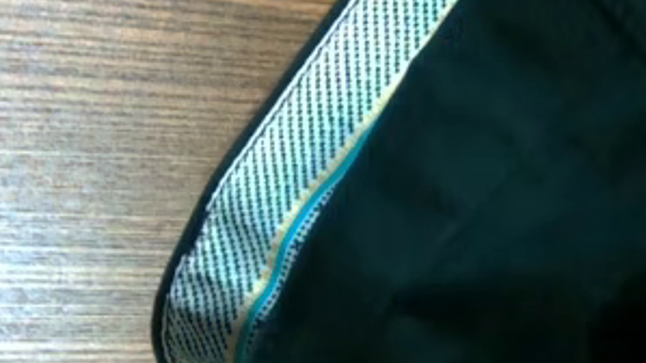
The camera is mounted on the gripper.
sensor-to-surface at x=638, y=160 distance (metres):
0.15
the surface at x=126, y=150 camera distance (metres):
0.15
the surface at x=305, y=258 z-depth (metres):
0.16
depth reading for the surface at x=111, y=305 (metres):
0.17
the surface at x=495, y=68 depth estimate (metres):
0.14
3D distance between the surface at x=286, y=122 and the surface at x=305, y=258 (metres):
0.03
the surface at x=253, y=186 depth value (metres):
0.15
